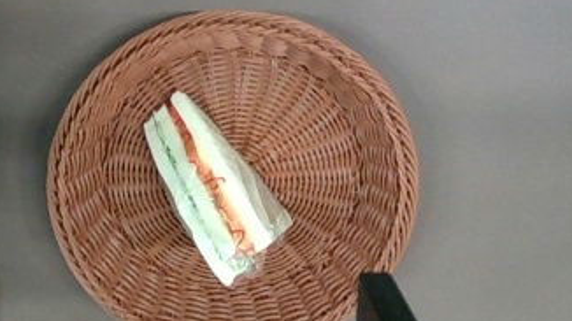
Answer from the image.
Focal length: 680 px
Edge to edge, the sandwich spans 0.06 m.
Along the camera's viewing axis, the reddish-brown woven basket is 0.56 m out.
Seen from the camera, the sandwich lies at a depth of 0.48 m.
